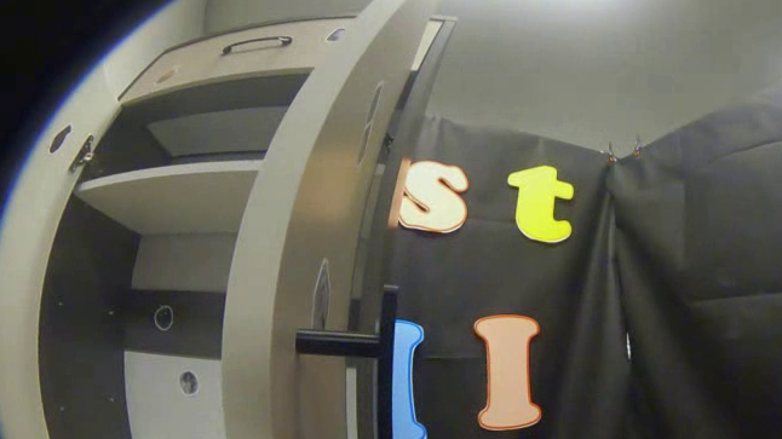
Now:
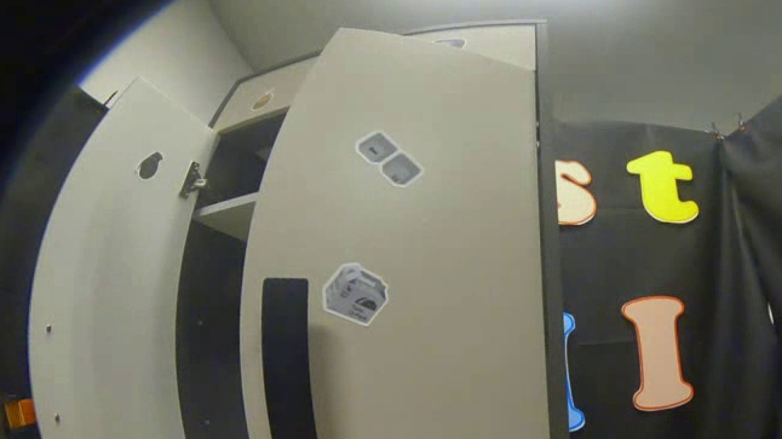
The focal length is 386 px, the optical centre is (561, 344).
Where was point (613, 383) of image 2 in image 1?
[456, 400]
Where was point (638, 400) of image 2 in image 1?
[483, 419]
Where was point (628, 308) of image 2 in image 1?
[481, 325]
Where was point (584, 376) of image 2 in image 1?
[427, 390]
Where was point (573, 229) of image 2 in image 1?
[437, 236]
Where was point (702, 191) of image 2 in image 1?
[580, 212]
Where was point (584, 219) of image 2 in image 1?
[451, 227]
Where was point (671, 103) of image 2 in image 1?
[573, 120]
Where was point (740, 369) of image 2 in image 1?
[590, 395]
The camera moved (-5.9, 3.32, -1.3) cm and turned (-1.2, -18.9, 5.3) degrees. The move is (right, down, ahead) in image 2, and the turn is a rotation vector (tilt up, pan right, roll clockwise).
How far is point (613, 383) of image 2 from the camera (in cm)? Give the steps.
Match in image 1: (456, 400)
Lens distortion: too large to triangulate
Estimated depth ~ 93.2 cm
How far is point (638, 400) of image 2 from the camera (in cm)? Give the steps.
Match in image 1: (483, 419)
Lens distortion: too large to triangulate
Estimated depth ~ 93.5 cm
